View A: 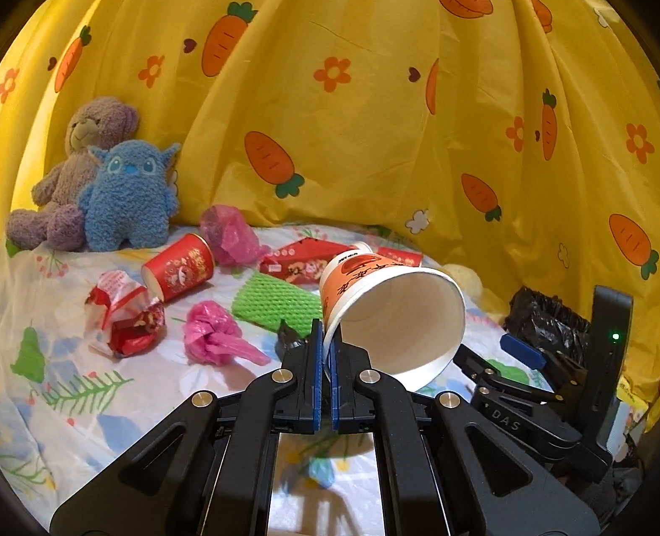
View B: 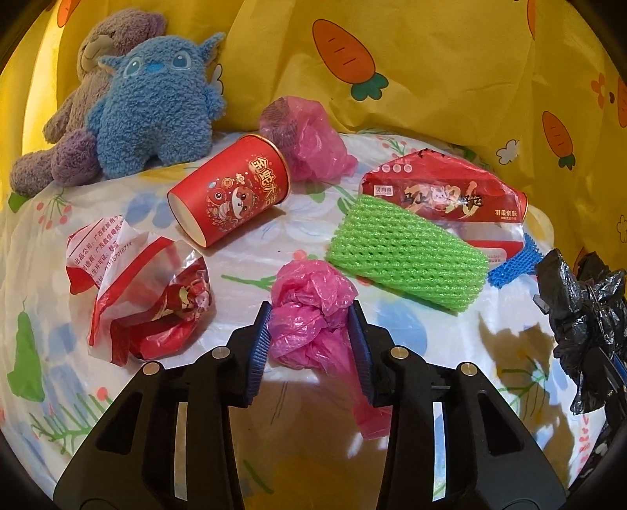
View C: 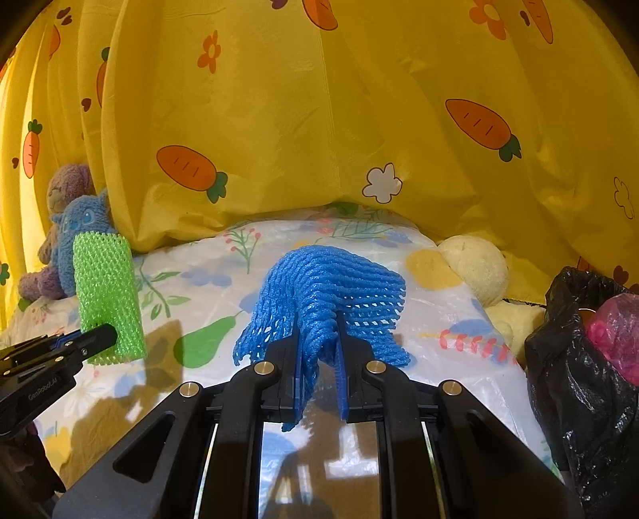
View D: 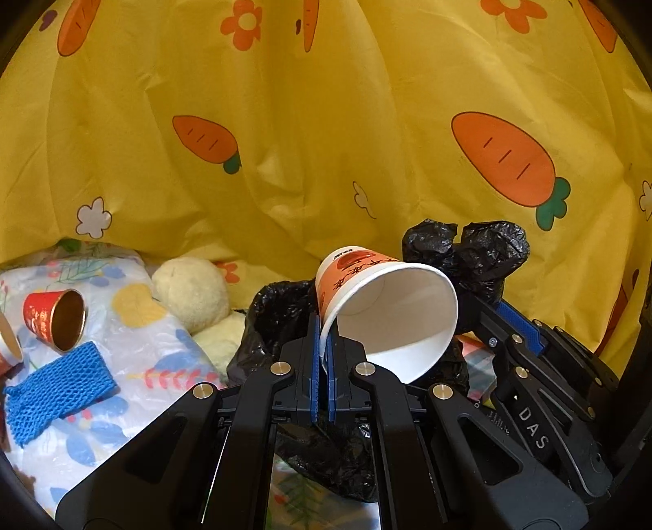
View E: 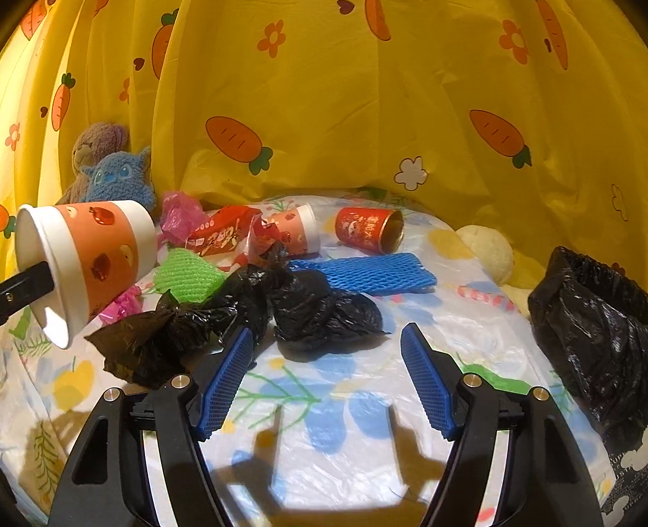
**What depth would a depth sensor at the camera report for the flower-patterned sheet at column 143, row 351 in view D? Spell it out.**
twenty-one centimetres

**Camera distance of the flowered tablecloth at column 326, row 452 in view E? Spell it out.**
thirteen centimetres

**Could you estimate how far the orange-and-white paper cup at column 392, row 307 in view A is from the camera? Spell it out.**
sixteen centimetres

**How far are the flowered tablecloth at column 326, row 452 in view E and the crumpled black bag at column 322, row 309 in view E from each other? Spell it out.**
eleven centimetres

